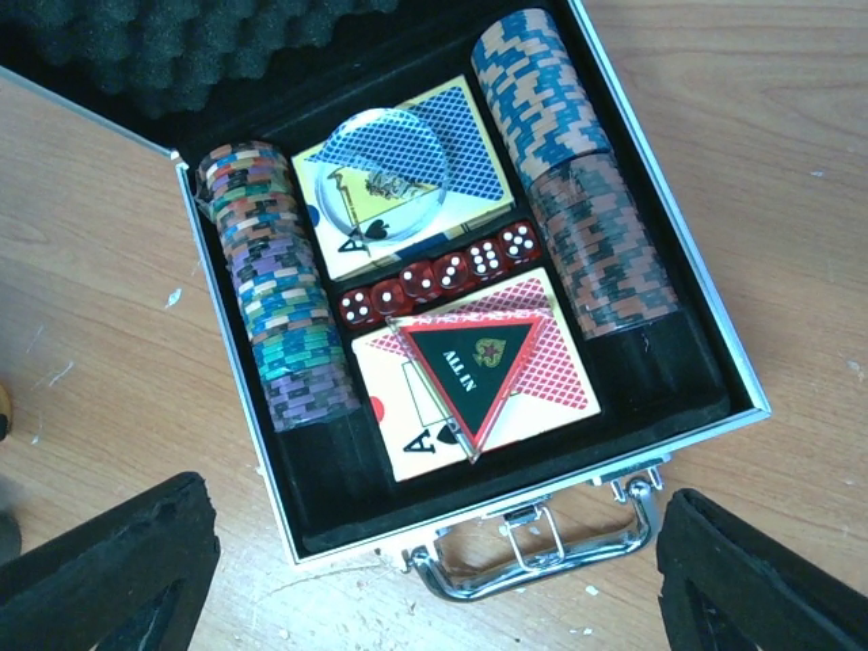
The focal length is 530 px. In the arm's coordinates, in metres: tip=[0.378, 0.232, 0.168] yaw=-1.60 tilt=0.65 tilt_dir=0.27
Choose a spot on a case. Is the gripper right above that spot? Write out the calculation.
Case: at (676, 385)
Where the gripper would land: (511, 441)
Gap right in the image ≈ 0.067 m
Gap up in the image ≈ 0.021 m
Image right, in the arm's axes = (cos(yaw), sin(yaw)) = (cos(-1.60), sin(-1.60)) = (-0.029, -1.000)
Image up, in the arm's axes = (-sin(yaw), cos(yaw)) = (1.000, -0.029)
Move = gap right × image right + gap up × image up = 0.067 × (-0.029, -1.000) + 0.021 × (1.000, -0.029) = (0.019, -0.068) m
Goal = tip + move = (0.378, 0.232) + (0.019, -0.068) = (0.397, 0.164) m
Distance to move = √(0.019² + (-0.068)²) = 0.071 m
Lined up (within 0.02 m)? 0.071 ≥ 0.02, so no
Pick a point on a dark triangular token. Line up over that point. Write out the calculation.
Dark triangular token: at (471, 360)
Where the gripper would land: (511, 441)
Gap right in the image ≈ -0.016 m
Gap up in the image ≈ 0.034 m
Image right, in the arm's axes = (cos(yaw), sin(yaw)) = (cos(-1.60), sin(-1.60)) = (-0.029, -1.000)
Image up, in the arm's axes = (-sin(yaw), cos(yaw)) = (1.000, -0.029)
Move = gap right × image right + gap up × image up = -0.016 × (-0.029, -1.000) + 0.034 × (1.000, -0.029) = (0.034, 0.015) m
Goal = tip + move = (0.378, 0.232) + (0.034, 0.015) = (0.412, 0.247) m
Distance to move = √(0.034² + 0.015²) = 0.037 m
Lined up already (within 0.02 m)? 0.037 ≥ 0.02, so no
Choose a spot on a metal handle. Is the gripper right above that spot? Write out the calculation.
Metal handle: at (562, 559)
Where the gripper would land: (511, 441)
Gap right in the image ≈ 0.017 m
Gap up in the image ≈ -0.051 m
Image right, in the arm's axes = (cos(yaw), sin(yaw)) = (cos(-1.60), sin(-1.60)) = (-0.029, -1.000)
Image up, in the arm's axes = (-sin(yaw), cos(yaw)) = (1.000, -0.029)
Move = gap right × image right + gap up × image up = 0.017 × (-0.029, -1.000) + (-0.051) × (1.000, -0.029) = (-0.051, -0.016) m
Goal = tip + move = (0.378, 0.232) + (-0.051, -0.016) = (0.327, 0.216) m
Distance to move = √((-0.051)² + (-0.016)²) = 0.053 m
Lined up (within 0.02 m)? 0.053 ≥ 0.02, so no
